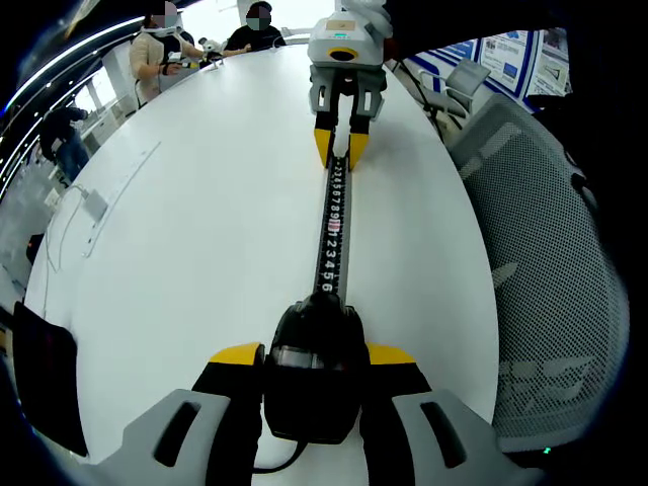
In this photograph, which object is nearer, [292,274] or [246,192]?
[292,274]

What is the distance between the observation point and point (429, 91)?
1403 mm

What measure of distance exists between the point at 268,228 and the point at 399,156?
21.1 centimetres

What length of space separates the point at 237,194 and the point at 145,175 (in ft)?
0.821

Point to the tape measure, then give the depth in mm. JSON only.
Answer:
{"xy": [315, 380], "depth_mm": 74}

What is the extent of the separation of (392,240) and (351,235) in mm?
42

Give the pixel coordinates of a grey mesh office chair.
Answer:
(547, 254)

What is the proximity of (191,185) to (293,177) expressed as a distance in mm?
152

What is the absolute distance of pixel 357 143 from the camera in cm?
22.6

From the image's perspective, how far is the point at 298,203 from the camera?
23.6 cm

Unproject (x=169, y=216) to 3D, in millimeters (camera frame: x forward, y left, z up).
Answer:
(237, 202, 42)

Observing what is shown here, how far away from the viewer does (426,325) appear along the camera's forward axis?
0.167 meters

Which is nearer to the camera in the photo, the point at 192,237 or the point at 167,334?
the point at 167,334

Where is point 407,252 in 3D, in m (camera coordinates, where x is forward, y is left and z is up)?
(0.202, -0.088, -0.005)

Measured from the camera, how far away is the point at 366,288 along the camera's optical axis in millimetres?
187

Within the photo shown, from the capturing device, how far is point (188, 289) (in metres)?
0.188

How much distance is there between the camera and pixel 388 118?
0.338 metres

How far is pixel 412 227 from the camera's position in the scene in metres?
0.217

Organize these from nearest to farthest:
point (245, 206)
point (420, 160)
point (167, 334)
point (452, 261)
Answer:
point (167, 334) → point (452, 261) → point (245, 206) → point (420, 160)
